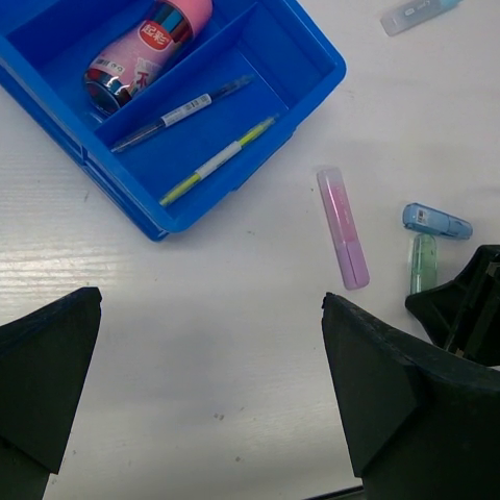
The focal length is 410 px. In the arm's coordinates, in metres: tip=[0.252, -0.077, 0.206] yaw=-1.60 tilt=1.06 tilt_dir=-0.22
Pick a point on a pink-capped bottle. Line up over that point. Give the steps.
Pink-capped bottle: pixel (131, 63)
Spot straight below the gripper: (142, 308)
Gap right in the image ≈ -0.021 m
Gap up in the image ≈ 0.178 m
Image right, in the arm's axes = (cos(yaw), sin(yaw)) = (cos(-1.60), sin(-1.60)) = (-0.029, -1.000)
Image up, in the arm's axes = (-sin(yaw), cos(yaw)) = (1.000, -0.029)
Move = gap right * image right + gap up * image up = -0.021 * (-0.029, -1.000) + 0.178 * (1.000, -0.029) = (0.179, 0.016) m
New position = tip + move = (0.252, -0.077) + (0.179, 0.016) = (0.431, -0.061) m
Length of the move = sqrt(0.179^2 + 0.016^2) = 0.180 m
Lined up already (within 0.02 m)? 0.180 >= 0.02, so no
